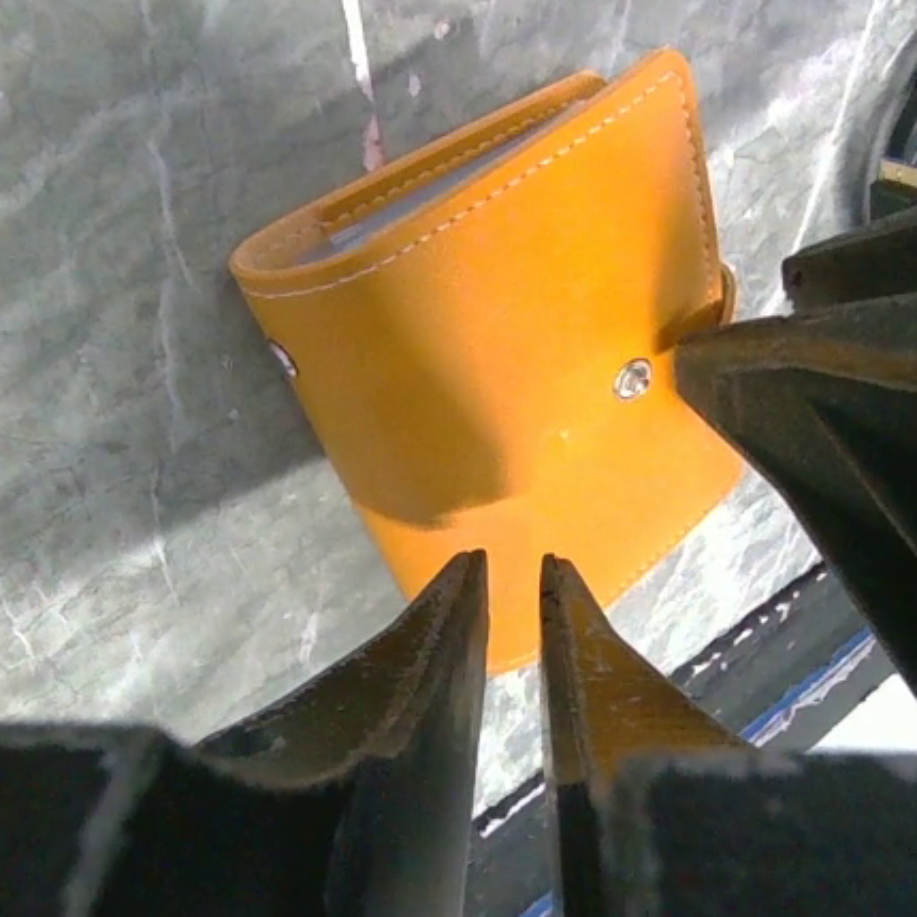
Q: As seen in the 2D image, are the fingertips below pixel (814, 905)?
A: No.
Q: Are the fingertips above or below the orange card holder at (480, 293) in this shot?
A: Below.
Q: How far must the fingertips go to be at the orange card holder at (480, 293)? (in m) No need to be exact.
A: 0.04 m.
